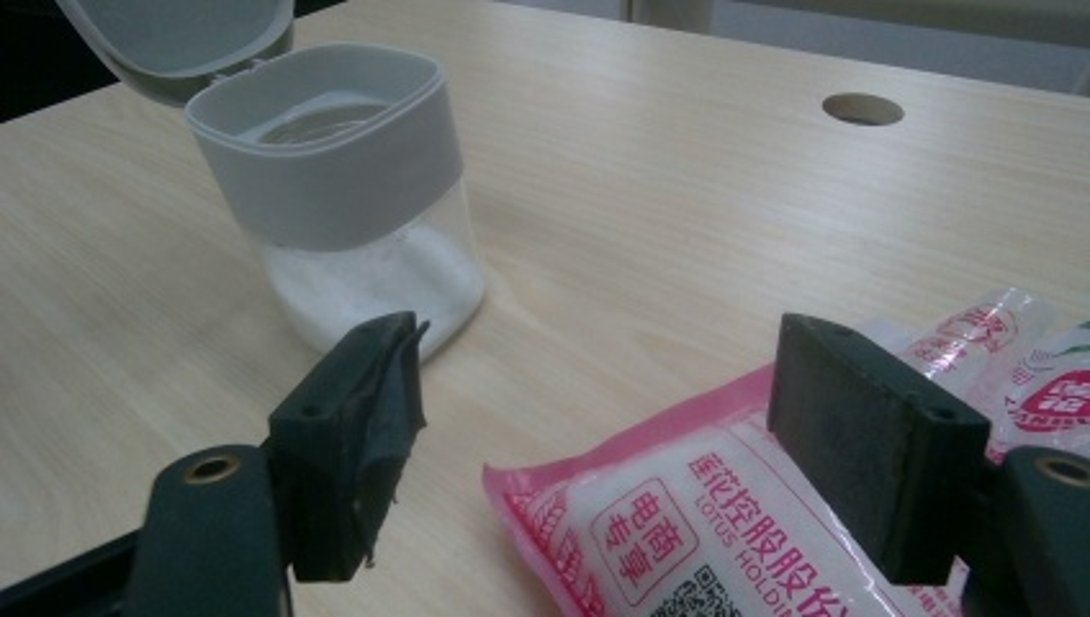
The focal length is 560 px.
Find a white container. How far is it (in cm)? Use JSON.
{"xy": [322, 122], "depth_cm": 21.8}
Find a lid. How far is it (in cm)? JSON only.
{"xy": [170, 44], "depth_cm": 18.8}
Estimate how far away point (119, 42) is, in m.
0.177
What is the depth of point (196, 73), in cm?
19.4
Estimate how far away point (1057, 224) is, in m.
0.273
